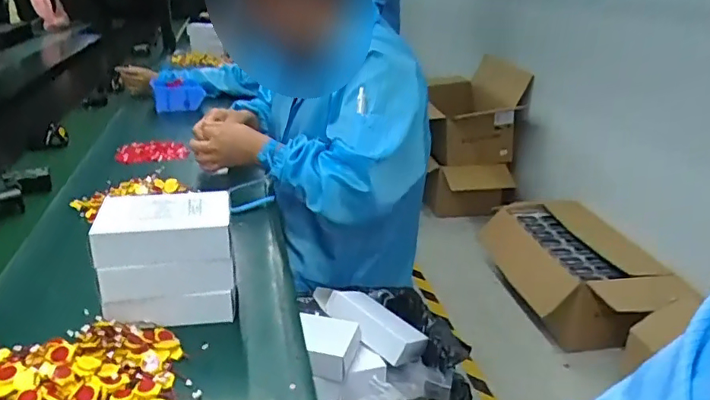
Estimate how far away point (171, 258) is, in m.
0.550
